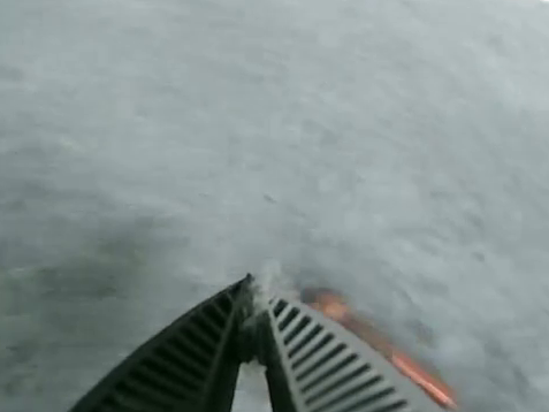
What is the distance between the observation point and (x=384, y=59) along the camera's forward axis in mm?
349

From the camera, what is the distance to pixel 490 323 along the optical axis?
245 mm

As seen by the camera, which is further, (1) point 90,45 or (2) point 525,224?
(1) point 90,45

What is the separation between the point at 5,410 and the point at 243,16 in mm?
282

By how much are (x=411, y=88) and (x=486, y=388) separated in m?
0.19

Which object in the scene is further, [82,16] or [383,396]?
[82,16]

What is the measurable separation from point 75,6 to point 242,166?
18.8cm

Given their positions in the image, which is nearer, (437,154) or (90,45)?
(437,154)

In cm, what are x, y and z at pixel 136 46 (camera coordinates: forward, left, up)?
(35.0, 9.2, 10.7)

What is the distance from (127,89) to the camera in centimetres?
32.8

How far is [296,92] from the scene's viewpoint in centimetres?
33.0

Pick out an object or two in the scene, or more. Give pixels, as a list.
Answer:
- bolt [421,376]

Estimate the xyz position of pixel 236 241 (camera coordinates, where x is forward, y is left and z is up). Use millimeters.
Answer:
(268, 20, -18)

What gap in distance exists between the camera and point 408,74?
34.1 cm

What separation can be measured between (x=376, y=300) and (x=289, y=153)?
0.330 ft

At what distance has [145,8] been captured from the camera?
373mm

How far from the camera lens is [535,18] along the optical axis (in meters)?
0.38

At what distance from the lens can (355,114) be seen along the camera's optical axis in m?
0.32
